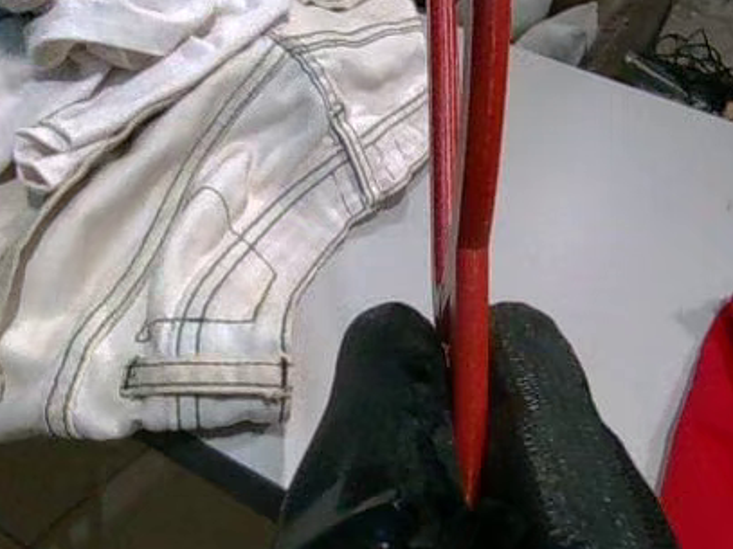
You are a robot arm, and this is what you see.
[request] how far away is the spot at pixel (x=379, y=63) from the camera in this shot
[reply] approx. 42.3 centimeters
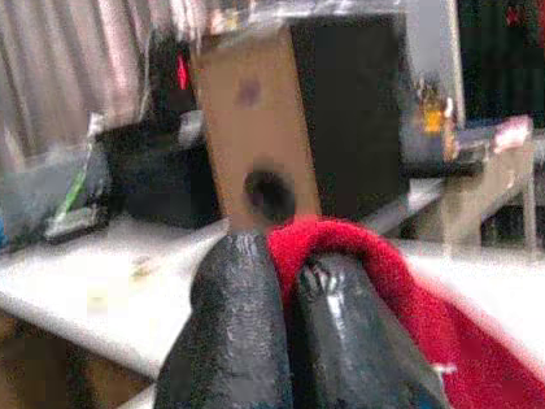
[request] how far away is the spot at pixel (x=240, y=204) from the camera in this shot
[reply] approx. 91.0 centimeters
